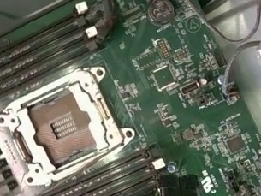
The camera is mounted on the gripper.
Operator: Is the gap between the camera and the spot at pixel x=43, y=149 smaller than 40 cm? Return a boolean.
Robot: True
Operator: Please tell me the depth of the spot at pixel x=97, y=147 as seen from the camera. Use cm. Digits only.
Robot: 28.2
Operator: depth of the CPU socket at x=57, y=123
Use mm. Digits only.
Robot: 289
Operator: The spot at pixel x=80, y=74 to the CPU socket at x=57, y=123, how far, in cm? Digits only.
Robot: 4.6
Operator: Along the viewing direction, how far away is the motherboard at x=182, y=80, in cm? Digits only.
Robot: 27.2
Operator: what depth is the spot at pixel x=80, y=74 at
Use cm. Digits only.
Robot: 28.1
